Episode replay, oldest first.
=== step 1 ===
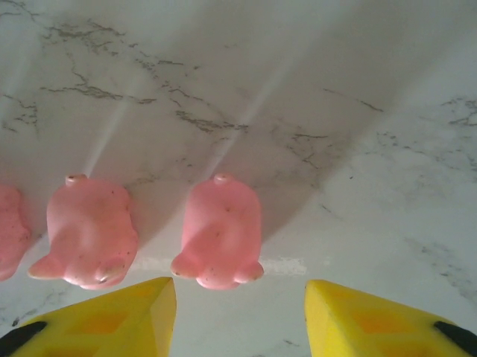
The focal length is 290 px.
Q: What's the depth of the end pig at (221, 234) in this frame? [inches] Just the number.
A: 4.2
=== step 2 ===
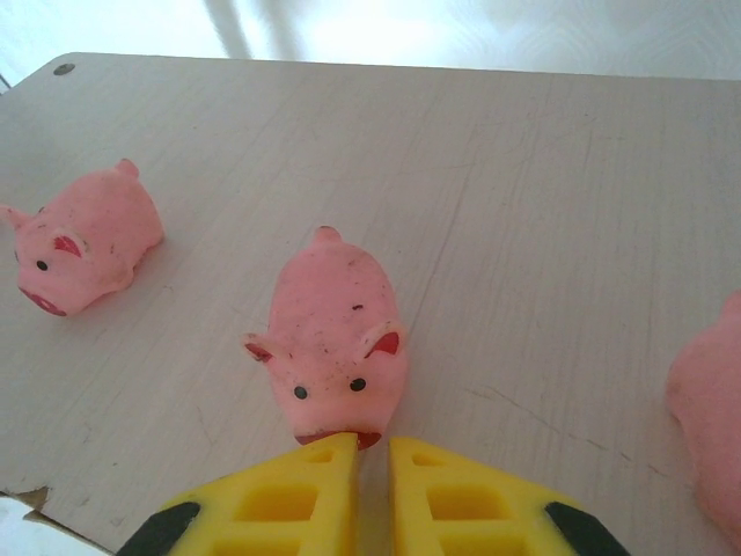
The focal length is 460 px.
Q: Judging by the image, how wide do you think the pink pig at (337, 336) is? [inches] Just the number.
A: 1.2
